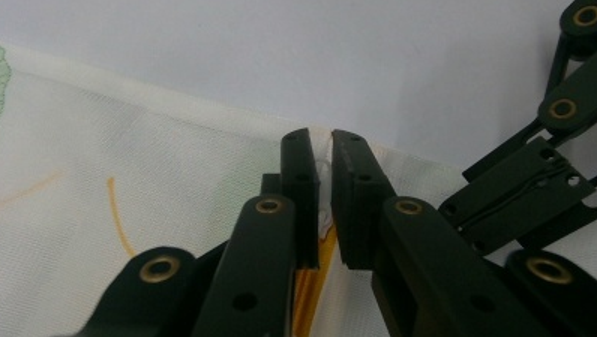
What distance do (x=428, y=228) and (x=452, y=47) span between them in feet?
0.371

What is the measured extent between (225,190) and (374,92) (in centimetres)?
7.2

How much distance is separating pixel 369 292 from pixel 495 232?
0.135 feet

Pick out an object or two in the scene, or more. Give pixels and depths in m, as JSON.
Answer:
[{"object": "cloth", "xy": [93, 211], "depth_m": 0.109}]

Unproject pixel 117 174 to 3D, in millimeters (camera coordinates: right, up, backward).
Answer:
(-64, -2, -114)

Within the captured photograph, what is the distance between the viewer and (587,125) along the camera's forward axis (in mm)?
77

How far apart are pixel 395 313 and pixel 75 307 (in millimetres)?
93

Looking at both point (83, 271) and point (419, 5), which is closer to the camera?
point (83, 271)

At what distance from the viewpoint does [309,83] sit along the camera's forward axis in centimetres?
13.4

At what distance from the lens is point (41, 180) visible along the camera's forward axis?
0.370 feet

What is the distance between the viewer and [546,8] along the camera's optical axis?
0.157 metres

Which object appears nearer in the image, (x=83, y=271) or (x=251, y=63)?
(x=83, y=271)

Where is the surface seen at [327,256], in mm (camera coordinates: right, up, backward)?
(10, -29, -106)

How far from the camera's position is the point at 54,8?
145 mm

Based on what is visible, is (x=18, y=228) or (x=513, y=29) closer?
(x=18, y=228)

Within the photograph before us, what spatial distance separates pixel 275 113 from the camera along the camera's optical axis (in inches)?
5.01

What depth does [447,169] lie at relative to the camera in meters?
0.120

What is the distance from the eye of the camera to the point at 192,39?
14.1cm
